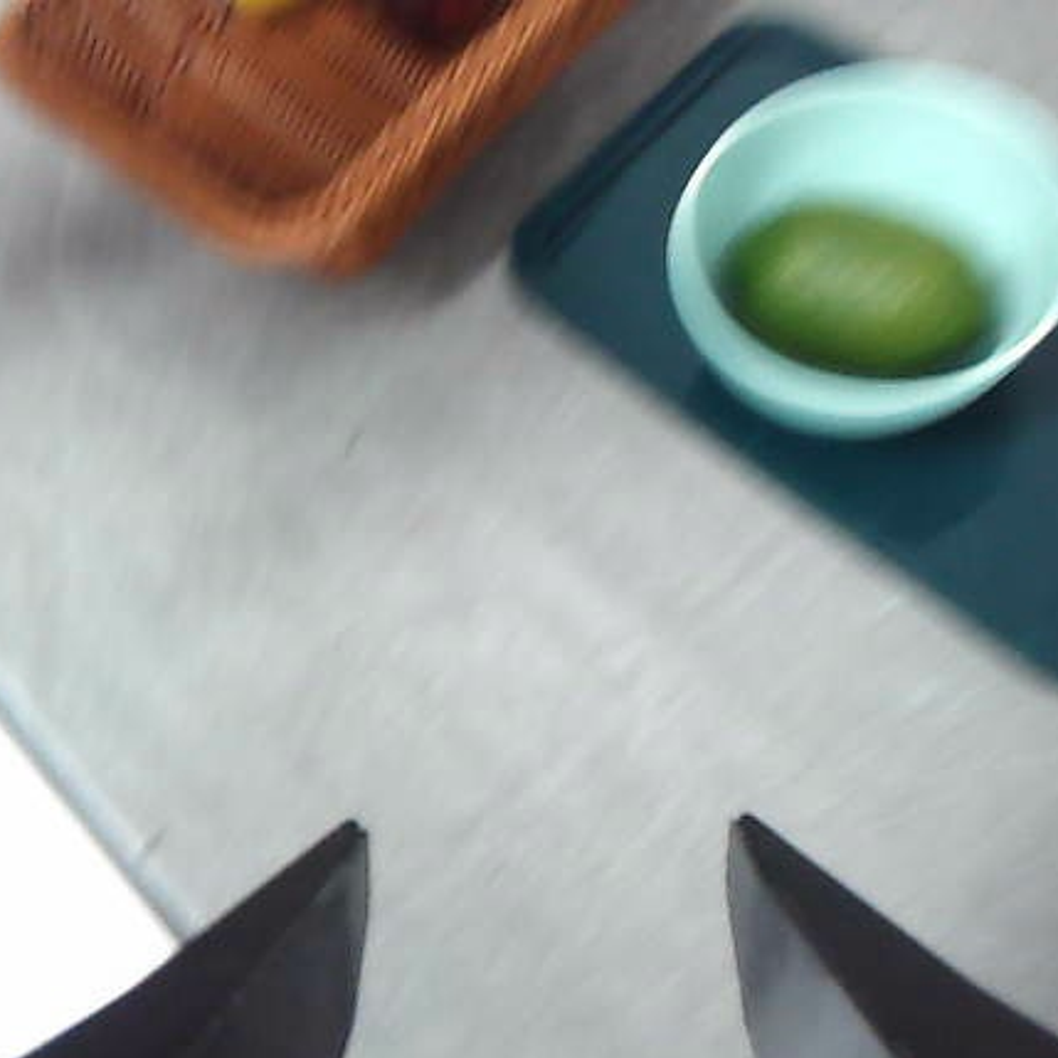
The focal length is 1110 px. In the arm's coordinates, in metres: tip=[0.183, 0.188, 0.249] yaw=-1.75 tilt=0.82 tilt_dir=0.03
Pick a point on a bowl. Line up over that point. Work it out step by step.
Bowl: at (881, 154)
Going straight down, the gripper lands at: (705, 1003)
Gap right in the picture: about 0.076 m
Gap up in the picture: about 0.262 m
Picture right, in the arm's axes = (cos(yaw), sin(yaw)) = (cos(-1.75), sin(-1.75)) = (-0.178, -0.984)
Picture up, in the arm's axes = (-sin(yaw), cos(yaw)) = (0.984, -0.178)
Move = gap right * picture right + gap up * picture up = 0.076 * (-0.178, -0.984) + 0.262 * (0.984, -0.178) = (0.244, -0.121) m
Target = tip + move = (0.183, 0.188) + (0.244, -0.121) = (0.427, 0.067) m
Distance to move = sqrt(0.244^2 + (-0.121)^2) = 0.272 m
Already lined up (within 0.02 m)? 0.272 >= 0.02, so no
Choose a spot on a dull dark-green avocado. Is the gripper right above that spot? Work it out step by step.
Dull dark-green avocado: at (861, 289)
Going straight down, the gripper lands at: (705, 1003)
Gap right in the picture: about 0.063 m
Gap up in the picture: about 0.202 m
Picture right, in the arm's axes = (cos(yaw), sin(yaw)) = (cos(-1.75), sin(-1.75)) = (-0.178, -0.984)
Picture up, in the arm's axes = (-sin(yaw), cos(yaw)) = (0.984, -0.178)
Move = gap right * picture right + gap up * picture up = 0.063 * (-0.178, -0.984) + 0.202 * (0.984, -0.178) = (0.188, -0.098) m
Target = tip + move = (0.183, 0.188) + (0.188, -0.098) = (0.371, 0.090) m
Distance to move = sqrt(0.188^2 + (-0.098)^2) = 0.212 m
Lined up (within 0.02 m)? 0.212 >= 0.02, so no
